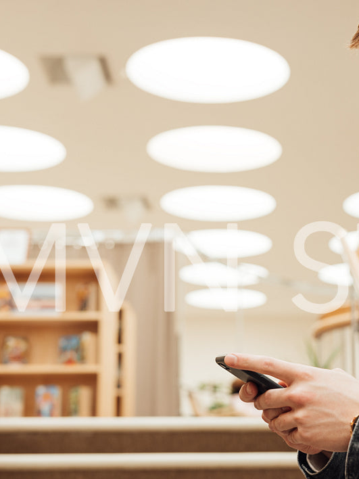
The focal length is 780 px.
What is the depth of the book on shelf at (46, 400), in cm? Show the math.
Edge pixels: (48, 384), (48, 416)
Actual size ~ 28.0 cm
Size in the image = 416 - 384 = 32 px
Distance from the camera = focal length * actual size / size in the image = 780 * 28.0 / 32 = 682.5 cm
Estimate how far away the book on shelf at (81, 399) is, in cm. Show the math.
Edge pixels: (80, 385), (80, 416)
Actual size ~ 27.4 cm
Size in the image = 416 - 385 = 31 px
Distance from the camera = focal length * actual size / size in the image = 780 * 27.4 / 31 = 689.4 cm
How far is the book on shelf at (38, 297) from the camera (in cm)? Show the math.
Edge pixels: (24, 310), (56, 310)
Actual size ~ 28.0 cm
Size in the image = 56 - 24 = 32 px
Distance from the camera = focal length * actual size / size in the image = 780 * 28.0 / 32 = 682.5 cm
